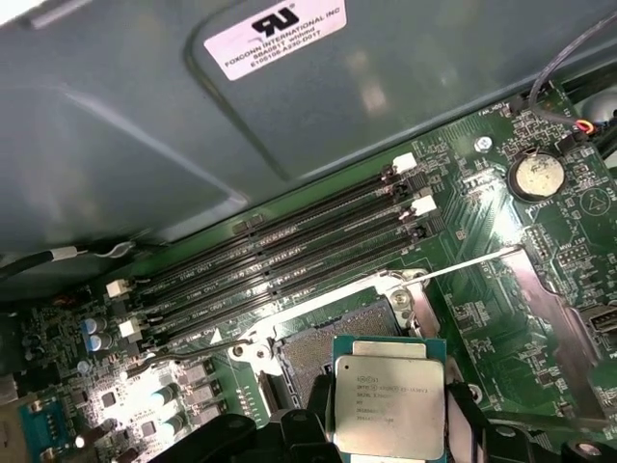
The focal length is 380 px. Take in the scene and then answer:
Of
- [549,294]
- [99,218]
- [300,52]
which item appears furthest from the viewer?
[99,218]

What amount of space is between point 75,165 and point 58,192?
18 mm

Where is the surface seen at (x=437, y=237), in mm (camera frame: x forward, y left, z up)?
(177, -60, 0)

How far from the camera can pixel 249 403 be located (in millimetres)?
184

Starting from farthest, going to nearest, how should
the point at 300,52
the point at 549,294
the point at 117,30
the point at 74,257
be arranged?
the point at 74,257 → the point at 549,294 → the point at 300,52 → the point at 117,30

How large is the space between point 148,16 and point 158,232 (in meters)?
0.139

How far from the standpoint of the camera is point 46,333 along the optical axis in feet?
0.669

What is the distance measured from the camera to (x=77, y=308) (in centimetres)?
20.2

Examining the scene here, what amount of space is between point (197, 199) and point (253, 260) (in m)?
0.044

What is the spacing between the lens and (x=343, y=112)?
0.131 m

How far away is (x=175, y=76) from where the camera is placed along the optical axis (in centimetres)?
8.1

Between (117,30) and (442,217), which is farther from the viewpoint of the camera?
(442,217)

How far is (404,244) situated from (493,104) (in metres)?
0.078

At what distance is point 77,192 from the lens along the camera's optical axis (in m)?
0.117

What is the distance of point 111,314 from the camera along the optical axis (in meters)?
0.199

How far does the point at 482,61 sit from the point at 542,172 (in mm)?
62

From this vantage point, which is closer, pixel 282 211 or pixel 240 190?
pixel 240 190

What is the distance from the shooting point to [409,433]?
0.479 feet

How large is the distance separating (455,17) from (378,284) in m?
0.111

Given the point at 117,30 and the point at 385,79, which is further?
the point at 385,79

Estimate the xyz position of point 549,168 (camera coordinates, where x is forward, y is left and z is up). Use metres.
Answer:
(0.166, -0.106, 0.031)

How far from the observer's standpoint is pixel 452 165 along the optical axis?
179mm

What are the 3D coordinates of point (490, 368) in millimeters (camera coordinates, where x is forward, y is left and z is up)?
(168, -81, -58)
